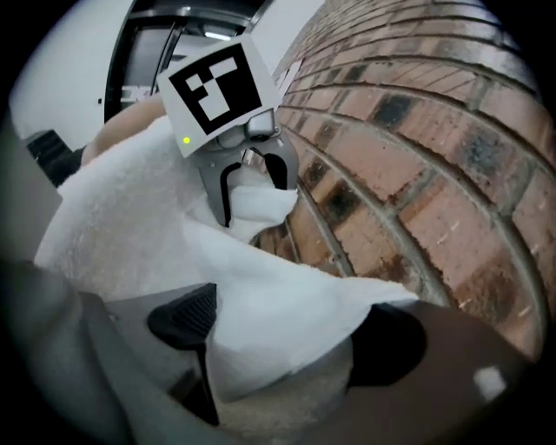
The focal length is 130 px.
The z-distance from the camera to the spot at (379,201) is 9.8 cm.
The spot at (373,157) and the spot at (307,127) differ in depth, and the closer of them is the spot at (373,157).
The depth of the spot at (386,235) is 8.8 cm.
